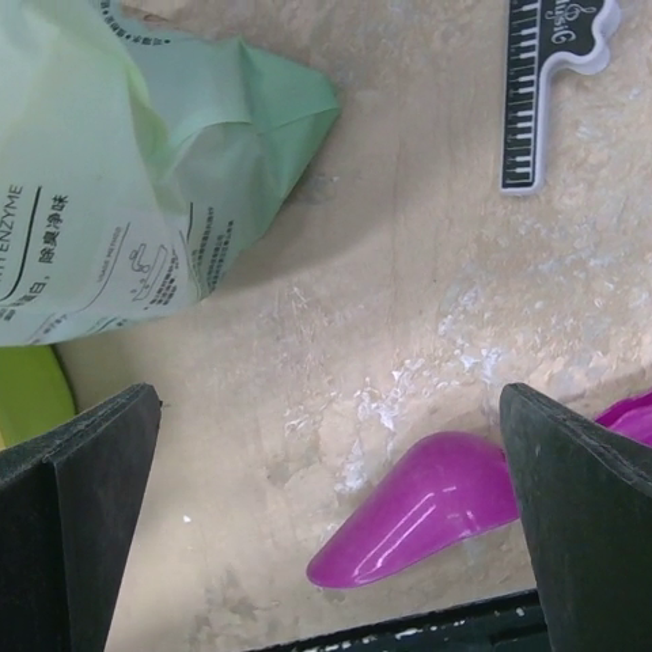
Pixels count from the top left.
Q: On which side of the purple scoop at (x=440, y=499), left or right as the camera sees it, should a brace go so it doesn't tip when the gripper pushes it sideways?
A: right
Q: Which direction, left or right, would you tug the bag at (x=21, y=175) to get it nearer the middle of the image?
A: right
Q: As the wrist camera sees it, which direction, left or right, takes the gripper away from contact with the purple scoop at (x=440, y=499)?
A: left
